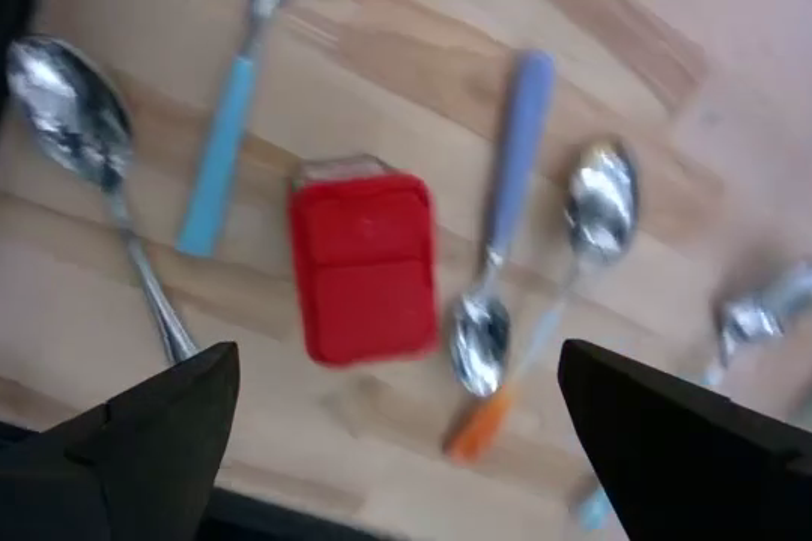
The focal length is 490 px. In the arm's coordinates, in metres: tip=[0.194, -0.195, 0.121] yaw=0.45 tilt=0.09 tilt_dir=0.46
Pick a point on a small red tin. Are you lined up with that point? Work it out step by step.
Small red tin: pixel (364, 269)
Spot straight below the gripper: (371, 274)
Offset right in the picture: about -0.002 m
Offset up in the picture: about 0.002 m
Picture right, in the arm's axes = (cos(yaw), sin(yaw)) = (cos(0.45), sin(0.45)) = (0.900, 0.435)
Picture up, in the arm's axes = (-sin(yaw), cos(yaw)) = (-0.435, 0.900)
Move = offset right * picture right + offset up * picture up = -0.002 * (0.900, 0.435) + 0.002 * (-0.435, 0.900) = (-0.003, 0.001) m
Goal = tip + move = (0.194, -0.195) + (-0.003, 0.001) = (0.191, -0.194) m
Length of the move = sqrt((-0.003)^2 + 0.001^2) = 0.003 m
Lined up (within 0.02 m)? 0.003 < 0.02, so yes
